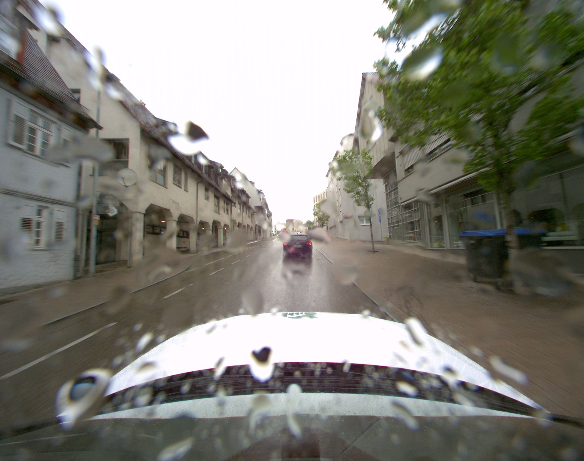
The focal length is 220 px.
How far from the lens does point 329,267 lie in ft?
30.5

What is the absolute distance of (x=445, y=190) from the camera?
34.3 feet

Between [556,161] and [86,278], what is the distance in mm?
16249

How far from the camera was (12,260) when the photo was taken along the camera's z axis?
6273mm

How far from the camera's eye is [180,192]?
16073mm

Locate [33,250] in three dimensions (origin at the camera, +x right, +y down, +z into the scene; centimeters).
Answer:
(-820, 67, 681)

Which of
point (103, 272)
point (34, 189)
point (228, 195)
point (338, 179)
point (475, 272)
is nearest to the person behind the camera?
point (475, 272)

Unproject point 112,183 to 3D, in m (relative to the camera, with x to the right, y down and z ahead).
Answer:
(-9.73, -2.38, 11.58)

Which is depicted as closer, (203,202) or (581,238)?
(581,238)

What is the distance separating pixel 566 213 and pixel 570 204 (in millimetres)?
301

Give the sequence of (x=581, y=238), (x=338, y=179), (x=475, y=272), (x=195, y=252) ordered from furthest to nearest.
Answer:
1. (x=195, y=252)
2. (x=338, y=179)
3. (x=581, y=238)
4. (x=475, y=272)

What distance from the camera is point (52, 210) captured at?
7.38 m

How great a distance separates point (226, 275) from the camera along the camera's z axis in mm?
8029

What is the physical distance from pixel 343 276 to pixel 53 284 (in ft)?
31.7

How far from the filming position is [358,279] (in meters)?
6.64

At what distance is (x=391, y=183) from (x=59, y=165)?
64.5 feet

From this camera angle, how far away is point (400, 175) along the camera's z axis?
12.7 m

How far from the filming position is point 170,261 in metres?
13.5

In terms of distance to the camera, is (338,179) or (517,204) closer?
(517,204)

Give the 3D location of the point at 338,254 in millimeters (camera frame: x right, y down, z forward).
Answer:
(2601, 1548, 13453)

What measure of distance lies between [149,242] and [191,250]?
197 inches

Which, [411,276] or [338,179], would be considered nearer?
[411,276]

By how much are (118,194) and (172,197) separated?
3504 mm
